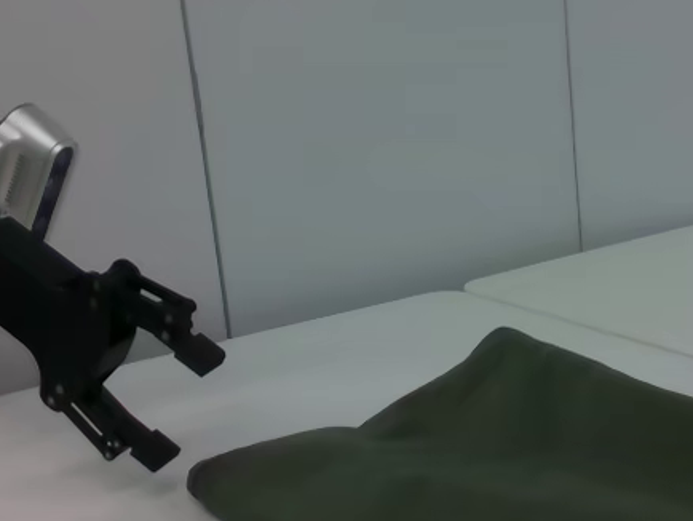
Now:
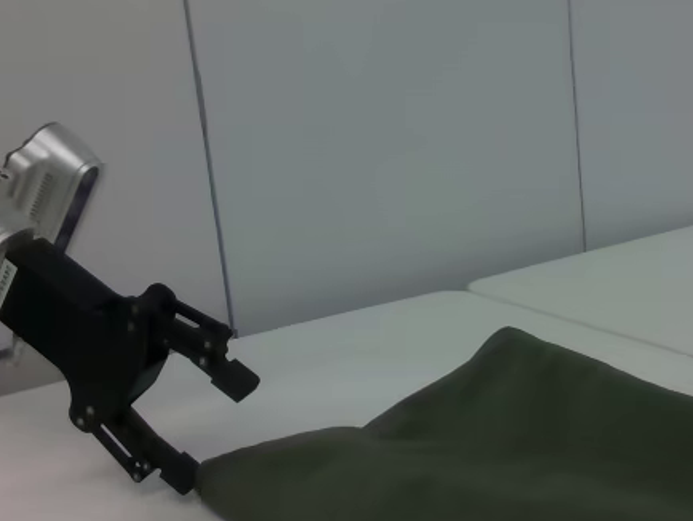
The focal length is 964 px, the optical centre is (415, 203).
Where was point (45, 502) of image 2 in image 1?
[39, 502]
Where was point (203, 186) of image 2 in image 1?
[199, 186]
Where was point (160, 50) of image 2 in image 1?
[156, 49]
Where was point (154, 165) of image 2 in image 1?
[149, 165]
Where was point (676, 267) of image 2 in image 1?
[672, 268]
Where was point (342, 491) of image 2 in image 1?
[337, 491]
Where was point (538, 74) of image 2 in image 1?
[535, 74]
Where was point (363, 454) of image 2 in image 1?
[358, 454]
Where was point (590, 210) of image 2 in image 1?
[586, 210]
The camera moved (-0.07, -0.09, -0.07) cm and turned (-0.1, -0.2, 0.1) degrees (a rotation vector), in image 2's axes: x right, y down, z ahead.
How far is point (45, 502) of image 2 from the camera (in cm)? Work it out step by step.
In image 1: (39, 502)
Lens distortion: small
Corrected for the turn = (39, 502) rotated by (0.1, 0.2, -0.1) degrees = (44, 500)
Parallax in y = 500 - 502 = -2 px, too small to triangulate
Depth by eye ≈ 53.9 cm
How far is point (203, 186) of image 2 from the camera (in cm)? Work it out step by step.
In image 1: (199, 186)
Lens distortion: small
Corrected for the turn = (199, 186) rotated by (0.1, 0.2, -0.1) degrees = (202, 185)
Parallax in x = 202 - 203 = -1 px, too small to triangulate
Depth by eye ≈ 87.1 cm
